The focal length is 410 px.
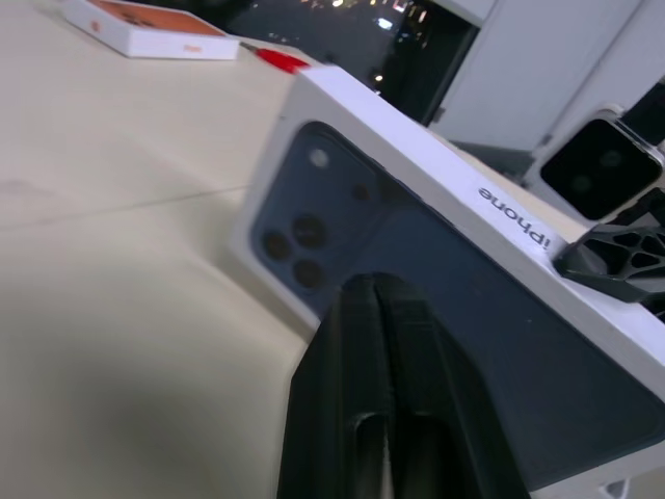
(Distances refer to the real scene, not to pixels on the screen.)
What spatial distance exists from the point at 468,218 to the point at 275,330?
0.116 metres

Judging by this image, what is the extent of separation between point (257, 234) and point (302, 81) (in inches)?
2.74

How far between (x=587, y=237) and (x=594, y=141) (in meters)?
0.072

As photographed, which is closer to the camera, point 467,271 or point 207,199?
point 467,271

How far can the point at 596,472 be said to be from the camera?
5.33 inches

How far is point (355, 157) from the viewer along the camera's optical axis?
151 mm

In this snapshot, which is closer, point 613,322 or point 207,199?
point 613,322

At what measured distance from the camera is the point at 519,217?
0.140 meters

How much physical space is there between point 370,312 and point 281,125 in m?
0.111

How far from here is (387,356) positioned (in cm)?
6.3

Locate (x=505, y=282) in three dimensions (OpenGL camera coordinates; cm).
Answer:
(5.6, -1.0, -13.1)

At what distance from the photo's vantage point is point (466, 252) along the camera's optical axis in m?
0.135

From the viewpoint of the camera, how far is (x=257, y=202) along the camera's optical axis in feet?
0.584

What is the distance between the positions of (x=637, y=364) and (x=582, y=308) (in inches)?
0.90

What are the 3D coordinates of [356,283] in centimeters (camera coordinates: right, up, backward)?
(0.5, -0.7, -8.4)

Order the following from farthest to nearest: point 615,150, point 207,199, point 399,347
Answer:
point 207,199, point 615,150, point 399,347

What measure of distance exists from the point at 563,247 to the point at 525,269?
0.94 inches

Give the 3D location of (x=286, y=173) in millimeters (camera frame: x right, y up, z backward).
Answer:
(-18, 31, -164)

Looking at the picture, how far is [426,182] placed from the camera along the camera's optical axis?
0.139 m

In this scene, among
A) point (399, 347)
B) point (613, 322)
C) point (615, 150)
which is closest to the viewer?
point (399, 347)

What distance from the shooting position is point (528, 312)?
130 millimetres

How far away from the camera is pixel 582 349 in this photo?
126 millimetres

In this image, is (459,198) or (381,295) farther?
(459,198)
